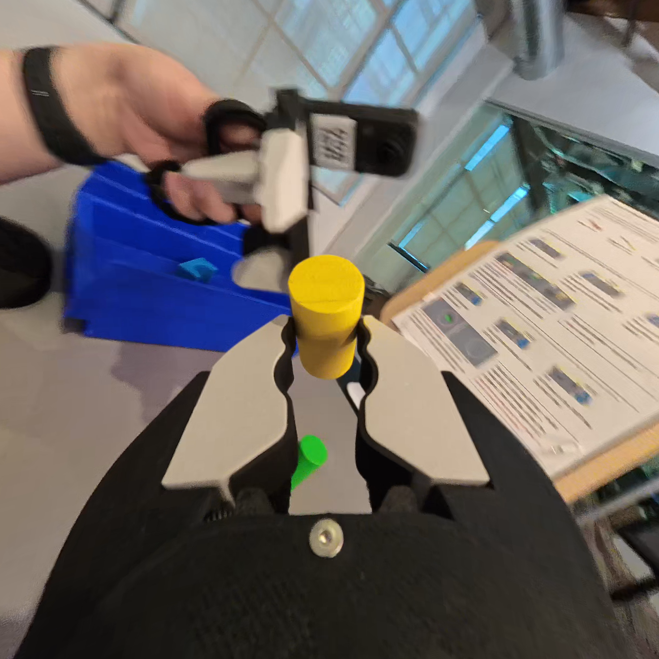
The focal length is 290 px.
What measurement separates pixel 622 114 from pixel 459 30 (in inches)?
64.89

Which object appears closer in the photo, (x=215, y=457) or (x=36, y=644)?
(x=36, y=644)

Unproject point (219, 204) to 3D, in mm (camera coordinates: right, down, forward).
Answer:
(-75, -84, 200)

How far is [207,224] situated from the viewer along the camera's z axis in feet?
0.720

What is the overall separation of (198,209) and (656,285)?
0.544 m

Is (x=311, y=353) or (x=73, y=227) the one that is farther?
(x=73, y=227)

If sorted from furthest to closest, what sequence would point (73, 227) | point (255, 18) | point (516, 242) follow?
point (255, 18) > point (516, 242) > point (73, 227)

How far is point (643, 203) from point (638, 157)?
1.305 meters

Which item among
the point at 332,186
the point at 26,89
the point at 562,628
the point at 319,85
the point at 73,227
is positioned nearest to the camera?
the point at 562,628

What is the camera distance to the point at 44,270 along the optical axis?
0.286 m

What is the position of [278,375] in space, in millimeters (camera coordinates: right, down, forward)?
(-17, 15, 94)

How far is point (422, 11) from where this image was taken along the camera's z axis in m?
2.547

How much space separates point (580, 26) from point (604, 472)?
12.793 feet

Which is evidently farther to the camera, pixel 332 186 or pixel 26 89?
pixel 332 186

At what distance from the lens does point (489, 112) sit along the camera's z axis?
3.016 m

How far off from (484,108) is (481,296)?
3618mm

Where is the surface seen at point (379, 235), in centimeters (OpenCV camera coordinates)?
(61.6, -116.5, 365.3)

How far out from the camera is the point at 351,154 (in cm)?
23.2

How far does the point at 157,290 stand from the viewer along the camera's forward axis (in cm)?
26.8

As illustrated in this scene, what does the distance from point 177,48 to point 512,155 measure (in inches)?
169.68

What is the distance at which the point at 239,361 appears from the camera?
3.87 inches

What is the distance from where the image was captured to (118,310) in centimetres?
26.9

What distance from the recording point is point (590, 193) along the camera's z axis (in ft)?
11.509
